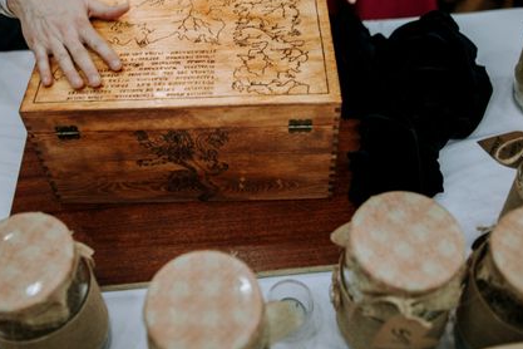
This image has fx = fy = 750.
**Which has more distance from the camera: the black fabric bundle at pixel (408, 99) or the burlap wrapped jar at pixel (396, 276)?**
The black fabric bundle.

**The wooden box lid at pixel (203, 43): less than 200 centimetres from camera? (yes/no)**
Yes.

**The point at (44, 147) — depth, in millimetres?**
871 millimetres.

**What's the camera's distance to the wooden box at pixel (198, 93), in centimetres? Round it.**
84 centimetres.

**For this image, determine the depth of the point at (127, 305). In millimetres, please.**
801 millimetres.

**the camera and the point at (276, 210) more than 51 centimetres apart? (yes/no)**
Yes.

